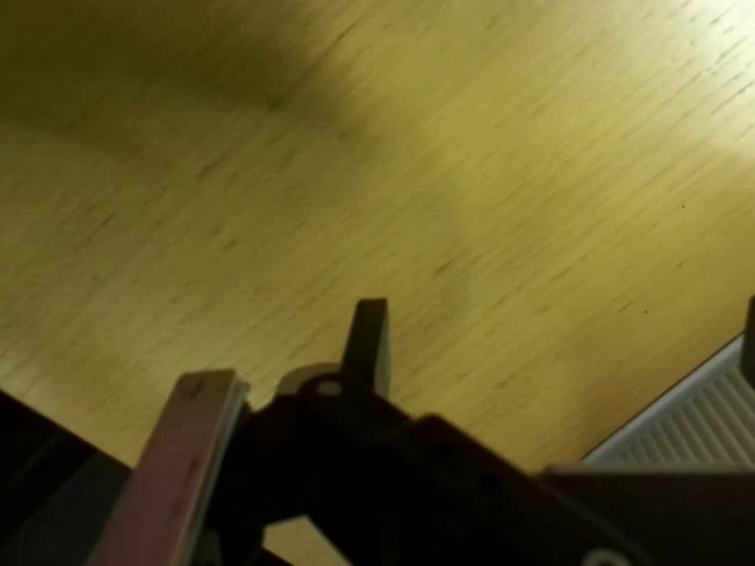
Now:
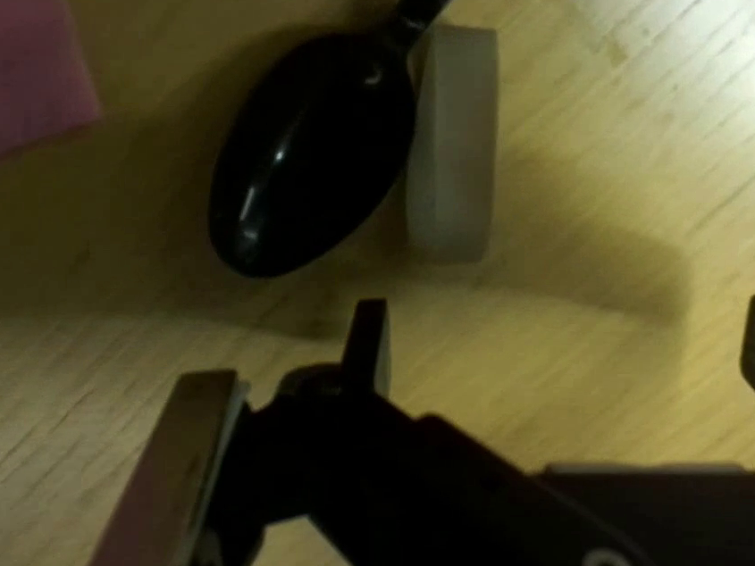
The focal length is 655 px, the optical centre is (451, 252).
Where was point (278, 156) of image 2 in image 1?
out of view
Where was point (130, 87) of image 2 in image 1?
out of view
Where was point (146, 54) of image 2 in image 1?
out of view
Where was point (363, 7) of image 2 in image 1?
out of view
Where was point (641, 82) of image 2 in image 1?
out of view
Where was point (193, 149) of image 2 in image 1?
out of view
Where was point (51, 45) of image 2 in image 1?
out of view
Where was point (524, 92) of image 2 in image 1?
out of view
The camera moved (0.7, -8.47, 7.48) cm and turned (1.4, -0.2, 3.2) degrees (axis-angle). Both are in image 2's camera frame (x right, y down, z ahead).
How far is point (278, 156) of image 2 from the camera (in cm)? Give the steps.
Match in image 1: out of view, so can't triangulate
Estimated depth ≈ 13.6 cm
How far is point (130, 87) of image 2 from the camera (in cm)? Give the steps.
Match in image 1: out of view, so can't triangulate
Estimated depth ≈ 14.3 cm
